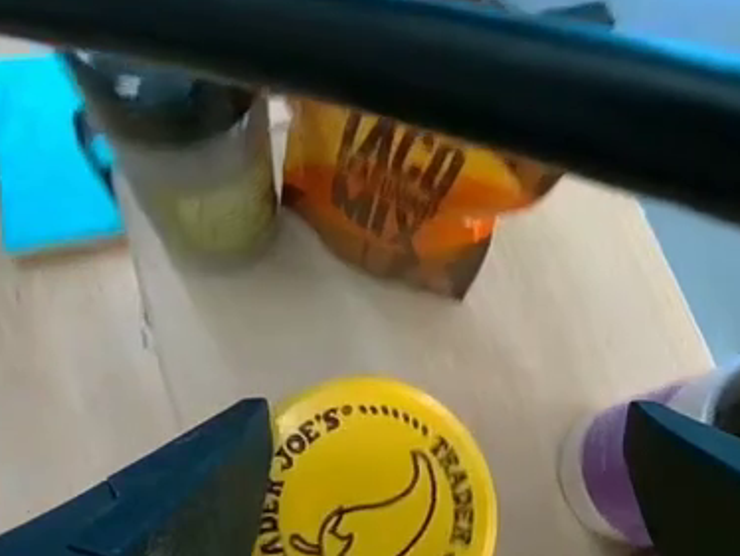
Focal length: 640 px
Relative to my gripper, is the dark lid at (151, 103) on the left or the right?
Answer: left
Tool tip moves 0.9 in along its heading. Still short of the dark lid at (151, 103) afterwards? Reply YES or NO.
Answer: YES
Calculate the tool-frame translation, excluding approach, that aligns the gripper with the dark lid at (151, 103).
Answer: left by 2.4 in, then up by 2.0 in
